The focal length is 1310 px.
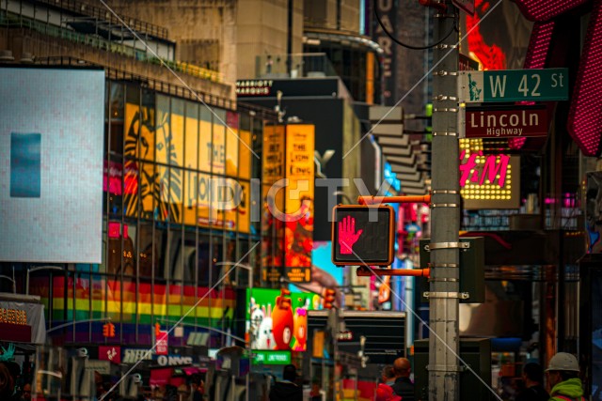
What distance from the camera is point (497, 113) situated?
13727 mm

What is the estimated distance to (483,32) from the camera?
81.1 ft

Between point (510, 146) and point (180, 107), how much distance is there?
51.3 m

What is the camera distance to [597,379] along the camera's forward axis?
18938 mm

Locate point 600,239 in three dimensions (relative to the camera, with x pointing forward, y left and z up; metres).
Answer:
(18.55, -4.23, -0.56)

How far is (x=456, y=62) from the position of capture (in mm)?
12867

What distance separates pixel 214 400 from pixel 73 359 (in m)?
6.27

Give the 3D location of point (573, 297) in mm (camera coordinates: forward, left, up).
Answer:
(23828, -4936, -1756)

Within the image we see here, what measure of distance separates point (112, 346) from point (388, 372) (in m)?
47.4

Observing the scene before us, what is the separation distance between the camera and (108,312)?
2680 inches

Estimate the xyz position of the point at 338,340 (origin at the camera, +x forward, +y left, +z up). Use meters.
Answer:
(46.06, -1.30, -4.91)

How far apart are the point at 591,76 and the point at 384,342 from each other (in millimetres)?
15434

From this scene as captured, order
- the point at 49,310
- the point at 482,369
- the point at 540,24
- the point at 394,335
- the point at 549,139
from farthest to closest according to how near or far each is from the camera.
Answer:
the point at 49,310 → the point at 394,335 → the point at 549,139 → the point at 540,24 → the point at 482,369

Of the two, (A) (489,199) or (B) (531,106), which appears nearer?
(B) (531,106)

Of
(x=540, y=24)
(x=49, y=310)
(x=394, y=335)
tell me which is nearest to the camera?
(x=540, y=24)

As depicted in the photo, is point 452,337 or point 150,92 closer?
point 452,337

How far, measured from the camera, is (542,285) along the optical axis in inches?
1312

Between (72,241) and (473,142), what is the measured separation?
39.7 metres

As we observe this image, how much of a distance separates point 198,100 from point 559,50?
57.1 metres

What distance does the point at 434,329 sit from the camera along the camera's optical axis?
41.5ft

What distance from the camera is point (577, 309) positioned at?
76.2 ft

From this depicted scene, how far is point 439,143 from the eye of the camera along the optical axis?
12.8 m

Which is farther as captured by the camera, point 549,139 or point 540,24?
point 549,139
